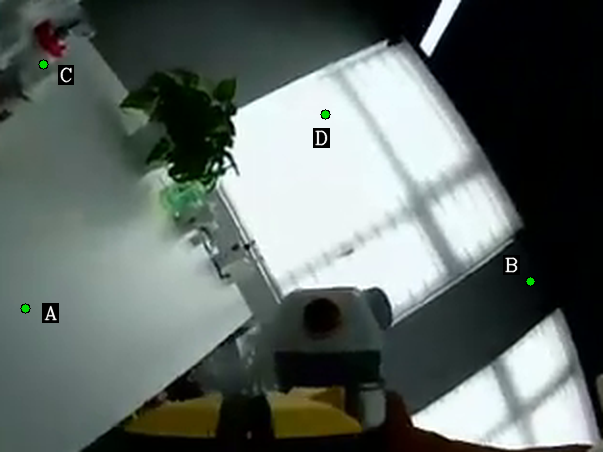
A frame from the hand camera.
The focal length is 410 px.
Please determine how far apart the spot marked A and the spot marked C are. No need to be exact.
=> 0.2 m
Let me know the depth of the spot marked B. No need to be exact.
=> 2.7 m
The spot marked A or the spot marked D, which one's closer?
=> the spot marked A
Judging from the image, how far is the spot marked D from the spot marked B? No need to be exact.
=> 2.0 m
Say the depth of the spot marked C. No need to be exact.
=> 0.3 m
